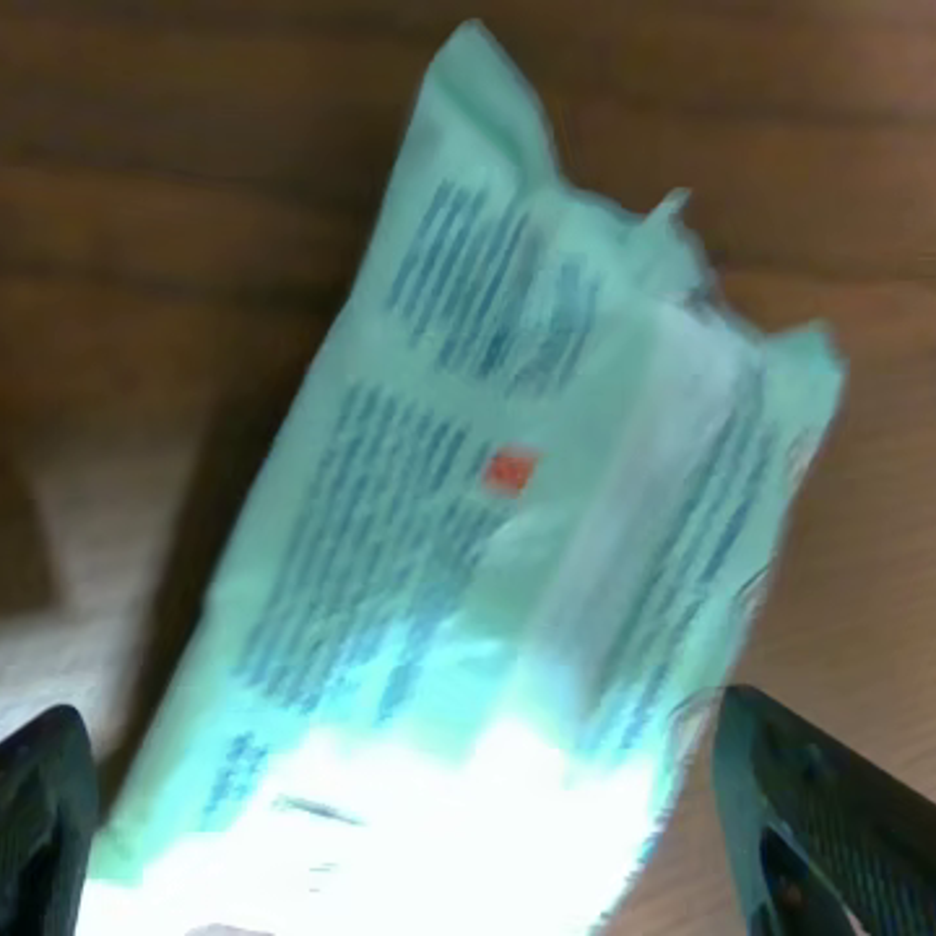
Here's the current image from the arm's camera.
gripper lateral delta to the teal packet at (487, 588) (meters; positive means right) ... +0.013
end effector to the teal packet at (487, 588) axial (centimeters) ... 2.0
